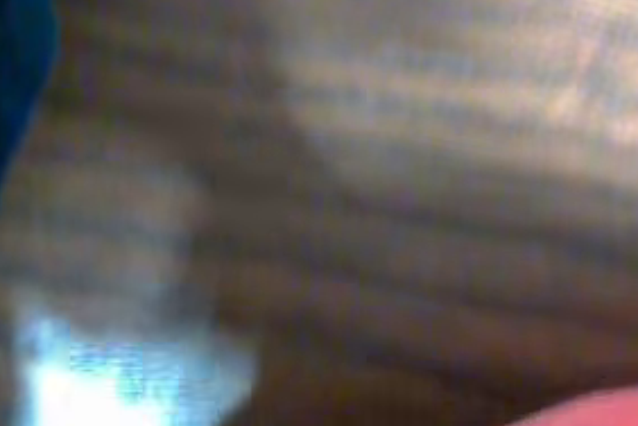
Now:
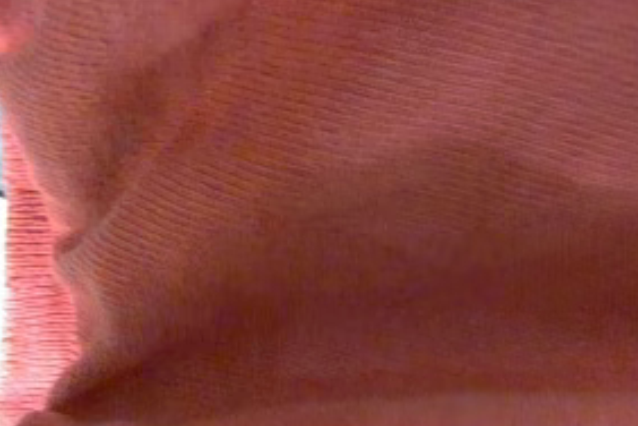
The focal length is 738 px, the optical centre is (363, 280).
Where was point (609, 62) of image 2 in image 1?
out of view
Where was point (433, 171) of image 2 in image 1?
out of view
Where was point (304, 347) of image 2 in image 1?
out of view
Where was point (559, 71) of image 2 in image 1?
out of view
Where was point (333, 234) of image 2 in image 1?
out of view
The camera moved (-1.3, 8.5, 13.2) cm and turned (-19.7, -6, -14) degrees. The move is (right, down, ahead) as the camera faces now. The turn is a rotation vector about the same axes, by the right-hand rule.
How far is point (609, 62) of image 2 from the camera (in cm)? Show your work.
Match in image 1: out of view, so can't triangulate
Depth ≈ 7.6 cm
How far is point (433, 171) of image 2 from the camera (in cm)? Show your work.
Match in image 1: out of view, so can't triangulate
Depth ≈ 8.2 cm
